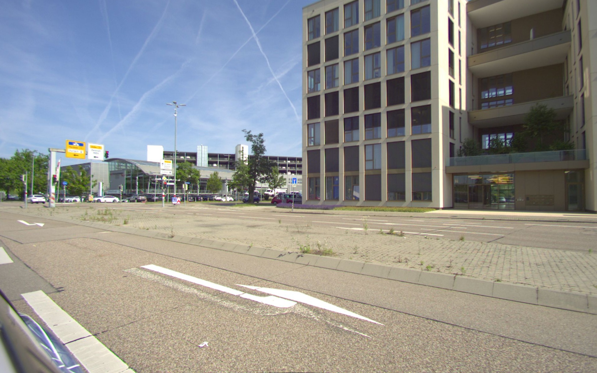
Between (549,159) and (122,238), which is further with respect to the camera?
(549,159)

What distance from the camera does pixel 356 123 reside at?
124 ft

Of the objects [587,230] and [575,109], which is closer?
[587,230]

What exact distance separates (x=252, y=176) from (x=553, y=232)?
42.8 m

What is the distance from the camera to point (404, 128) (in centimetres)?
3409

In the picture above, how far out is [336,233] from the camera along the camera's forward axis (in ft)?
32.1

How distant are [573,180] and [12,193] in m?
112

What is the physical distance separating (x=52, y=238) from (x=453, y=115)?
38504mm

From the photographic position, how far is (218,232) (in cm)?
994

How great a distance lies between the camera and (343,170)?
125 feet

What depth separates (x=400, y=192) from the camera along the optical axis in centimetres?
3427

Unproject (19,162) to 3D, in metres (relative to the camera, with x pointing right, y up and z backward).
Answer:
(-66.17, 5.50, -74.88)

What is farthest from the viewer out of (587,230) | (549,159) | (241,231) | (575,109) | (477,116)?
(477,116)

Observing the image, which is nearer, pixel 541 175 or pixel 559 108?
pixel 541 175

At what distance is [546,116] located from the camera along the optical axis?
2973 cm

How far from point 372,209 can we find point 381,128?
9.70 m

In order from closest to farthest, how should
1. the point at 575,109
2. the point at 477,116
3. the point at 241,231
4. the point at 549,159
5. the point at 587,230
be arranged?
1. the point at 241,231
2. the point at 587,230
3. the point at 549,159
4. the point at 575,109
5. the point at 477,116

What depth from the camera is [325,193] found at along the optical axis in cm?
3986

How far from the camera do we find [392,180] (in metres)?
34.9

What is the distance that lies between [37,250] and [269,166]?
142ft

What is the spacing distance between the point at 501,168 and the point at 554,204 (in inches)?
230

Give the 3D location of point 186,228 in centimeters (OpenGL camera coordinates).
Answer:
(-398, -156, -1149)

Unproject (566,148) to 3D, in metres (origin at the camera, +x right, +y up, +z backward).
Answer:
(25.03, 3.28, -28.49)
